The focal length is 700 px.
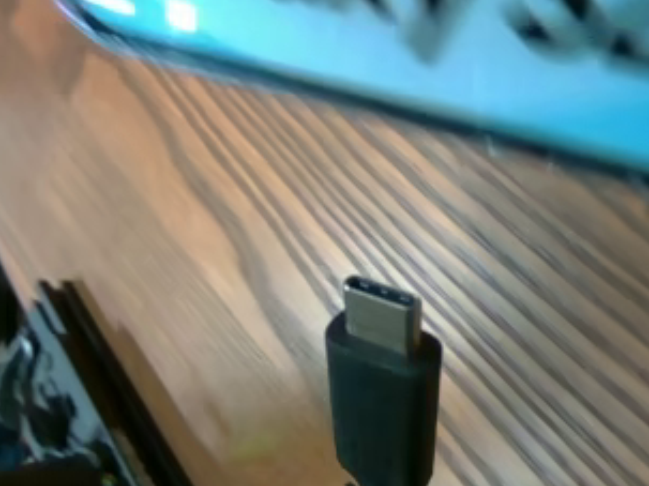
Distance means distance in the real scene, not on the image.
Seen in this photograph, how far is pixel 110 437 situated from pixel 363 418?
0.864ft

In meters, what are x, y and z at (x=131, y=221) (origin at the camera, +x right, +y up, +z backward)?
(-0.098, 0.011, -0.367)

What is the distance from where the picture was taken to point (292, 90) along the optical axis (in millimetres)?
63

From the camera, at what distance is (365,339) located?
8.5 centimetres

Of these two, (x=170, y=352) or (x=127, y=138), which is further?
(x=127, y=138)

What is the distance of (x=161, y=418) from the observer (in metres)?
0.34

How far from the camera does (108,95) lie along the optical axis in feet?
1.27

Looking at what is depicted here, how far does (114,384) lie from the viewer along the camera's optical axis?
359 millimetres

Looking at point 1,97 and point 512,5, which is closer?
point 512,5

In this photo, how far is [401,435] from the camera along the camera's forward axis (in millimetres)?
86

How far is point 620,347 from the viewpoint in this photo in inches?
6.77

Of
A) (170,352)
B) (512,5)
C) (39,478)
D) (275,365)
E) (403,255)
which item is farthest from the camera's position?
(170,352)

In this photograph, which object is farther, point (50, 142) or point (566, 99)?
point (50, 142)

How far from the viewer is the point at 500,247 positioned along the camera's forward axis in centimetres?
20.0

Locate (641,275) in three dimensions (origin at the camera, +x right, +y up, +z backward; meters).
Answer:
(0.080, -0.008, -0.169)

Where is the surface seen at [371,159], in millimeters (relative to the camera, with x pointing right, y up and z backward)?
(17, 29, -241)

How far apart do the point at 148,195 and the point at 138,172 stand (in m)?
0.02

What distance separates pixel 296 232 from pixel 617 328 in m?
0.13

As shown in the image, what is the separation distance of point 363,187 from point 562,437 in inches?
4.22

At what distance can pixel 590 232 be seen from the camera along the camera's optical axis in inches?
7.07

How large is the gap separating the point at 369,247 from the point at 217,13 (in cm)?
18.0

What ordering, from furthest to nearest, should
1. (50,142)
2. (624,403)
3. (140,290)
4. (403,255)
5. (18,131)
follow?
(18,131)
(50,142)
(140,290)
(403,255)
(624,403)

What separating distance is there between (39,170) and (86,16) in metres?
0.42
